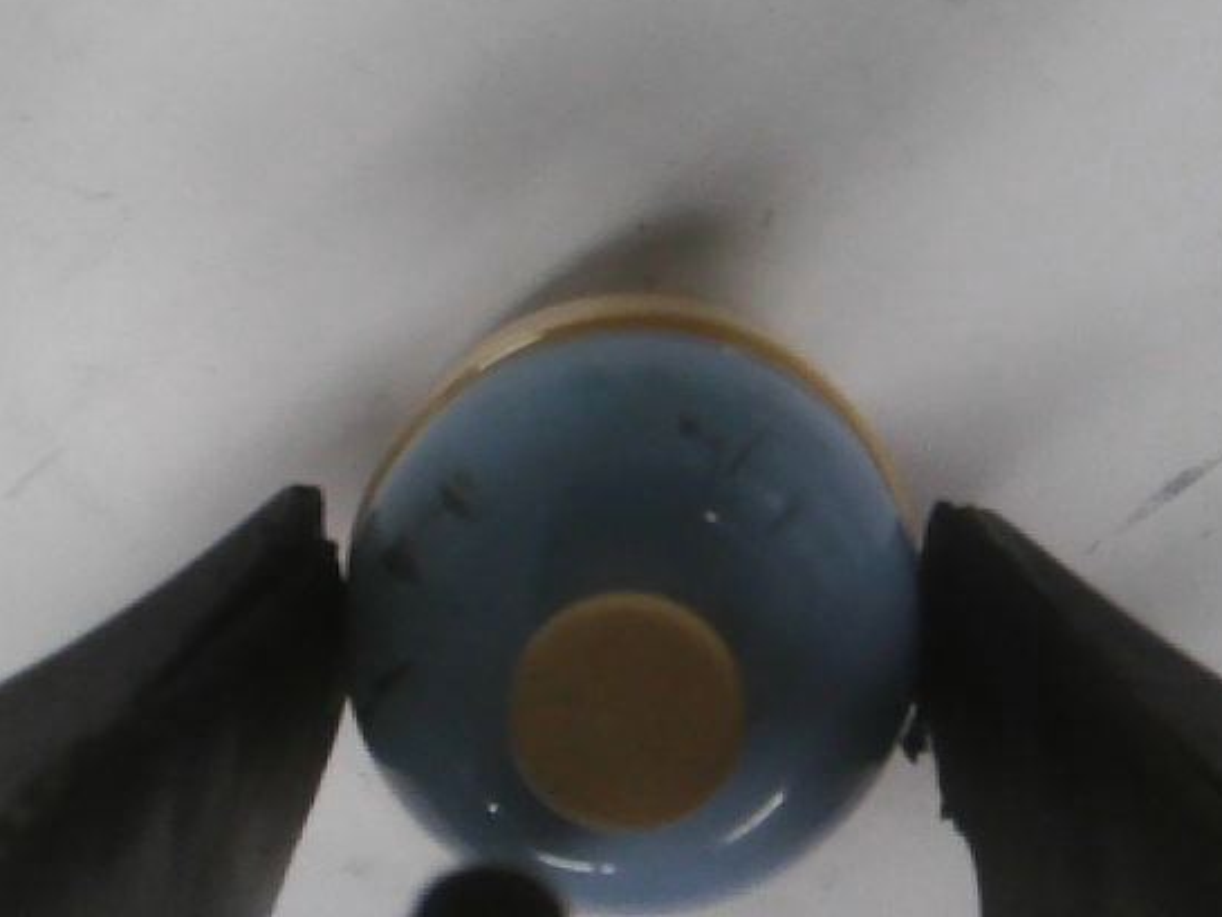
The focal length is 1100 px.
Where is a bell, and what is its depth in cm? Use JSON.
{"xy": [633, 604], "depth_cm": 9.1}
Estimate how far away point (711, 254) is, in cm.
15.8
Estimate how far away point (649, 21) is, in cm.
15.6
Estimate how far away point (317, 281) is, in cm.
15.6
